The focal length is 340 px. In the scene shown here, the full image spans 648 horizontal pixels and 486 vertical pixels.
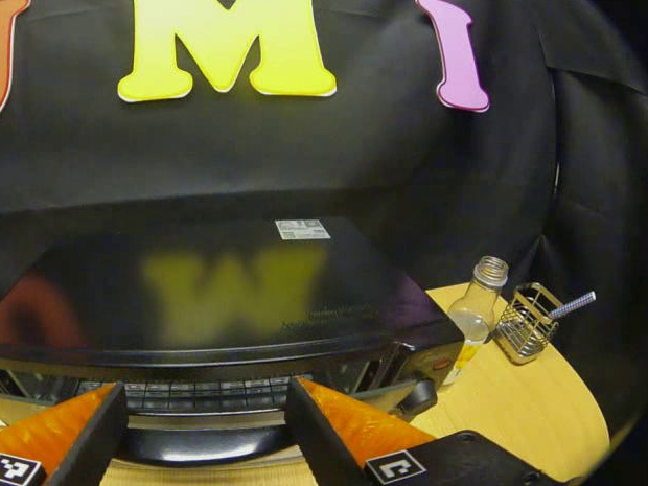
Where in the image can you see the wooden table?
(505, 412)

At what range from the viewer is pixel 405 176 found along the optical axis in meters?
0.594

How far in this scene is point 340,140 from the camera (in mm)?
523

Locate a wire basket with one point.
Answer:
[528,322]

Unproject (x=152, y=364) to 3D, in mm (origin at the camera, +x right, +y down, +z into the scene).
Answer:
(-82, 71, 141)

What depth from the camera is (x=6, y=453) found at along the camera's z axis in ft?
0.148

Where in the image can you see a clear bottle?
[479, 302]

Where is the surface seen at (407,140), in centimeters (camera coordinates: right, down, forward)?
(16.0, -20.1, 56.5)

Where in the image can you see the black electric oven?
(212, 291)

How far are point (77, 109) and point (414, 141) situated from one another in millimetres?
557

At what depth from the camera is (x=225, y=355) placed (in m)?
0.158

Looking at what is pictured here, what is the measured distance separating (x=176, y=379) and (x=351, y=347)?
9.6cm

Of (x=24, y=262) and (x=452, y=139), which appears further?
(x=452, y=139)

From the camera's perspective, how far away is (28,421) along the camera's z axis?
67 mm

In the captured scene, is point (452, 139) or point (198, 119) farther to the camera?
point (452, 139)

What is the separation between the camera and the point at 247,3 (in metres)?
0.392

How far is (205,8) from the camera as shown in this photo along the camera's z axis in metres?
0.371

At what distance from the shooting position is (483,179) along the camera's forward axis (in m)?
0.687

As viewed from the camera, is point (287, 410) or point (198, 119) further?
point (198, 119)

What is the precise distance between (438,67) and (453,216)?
1.119 feet

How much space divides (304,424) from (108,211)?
458 millimetres
